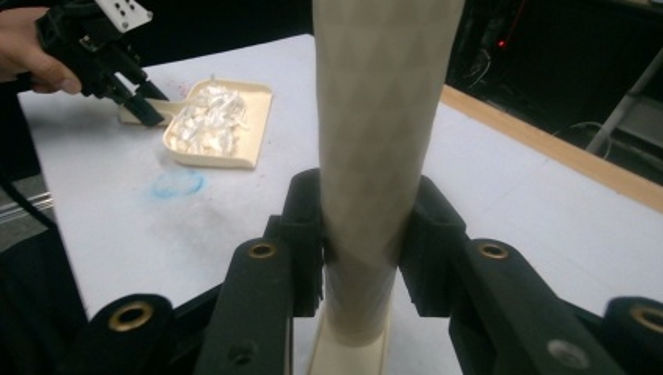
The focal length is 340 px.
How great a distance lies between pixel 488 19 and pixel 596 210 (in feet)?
5.46

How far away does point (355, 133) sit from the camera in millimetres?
68

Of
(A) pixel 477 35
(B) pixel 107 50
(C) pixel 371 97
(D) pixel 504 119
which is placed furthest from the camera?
(A) pixel 477 35

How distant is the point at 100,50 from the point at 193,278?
268mm

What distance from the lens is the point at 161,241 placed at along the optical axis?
29.5 centimetres

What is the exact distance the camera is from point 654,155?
4.464 feet

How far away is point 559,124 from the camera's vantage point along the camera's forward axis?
5.306ft

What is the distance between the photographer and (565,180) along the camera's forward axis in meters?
0.40

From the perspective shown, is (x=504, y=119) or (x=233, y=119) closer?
(x=233, y=119)

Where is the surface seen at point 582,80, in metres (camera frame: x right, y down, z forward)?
(1.109, -0.475, 1.478)

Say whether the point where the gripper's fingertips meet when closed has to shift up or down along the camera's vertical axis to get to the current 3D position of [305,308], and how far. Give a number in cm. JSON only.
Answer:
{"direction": "down", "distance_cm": 2.1}

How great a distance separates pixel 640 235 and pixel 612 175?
135 mm

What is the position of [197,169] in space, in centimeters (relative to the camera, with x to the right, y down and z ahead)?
(-14.3, -2.1, 36.8)

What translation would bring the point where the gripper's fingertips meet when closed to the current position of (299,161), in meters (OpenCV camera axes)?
(-0.044, -0.039, 0.278)

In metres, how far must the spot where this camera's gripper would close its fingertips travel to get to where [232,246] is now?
0.21

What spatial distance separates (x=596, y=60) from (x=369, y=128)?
181.8 cm

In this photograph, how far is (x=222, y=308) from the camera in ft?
0.19

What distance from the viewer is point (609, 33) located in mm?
1351

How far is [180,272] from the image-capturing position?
0.898ft

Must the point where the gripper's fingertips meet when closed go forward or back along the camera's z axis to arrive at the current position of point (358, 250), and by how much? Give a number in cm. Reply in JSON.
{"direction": "back", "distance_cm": 2.2}

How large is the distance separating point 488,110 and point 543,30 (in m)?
1.44

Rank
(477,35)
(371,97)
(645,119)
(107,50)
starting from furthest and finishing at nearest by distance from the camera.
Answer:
(477,35), (645,119), (107,50), (371,97)

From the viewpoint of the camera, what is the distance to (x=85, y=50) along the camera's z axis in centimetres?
34.0

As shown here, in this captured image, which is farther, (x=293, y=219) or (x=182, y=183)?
(x=182, y=183)

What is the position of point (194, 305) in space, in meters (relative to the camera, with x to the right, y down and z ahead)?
(-0.028, 0.024, 0.069)

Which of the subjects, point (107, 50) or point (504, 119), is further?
point (504, 119)

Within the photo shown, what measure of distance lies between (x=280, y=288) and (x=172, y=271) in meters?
0.25
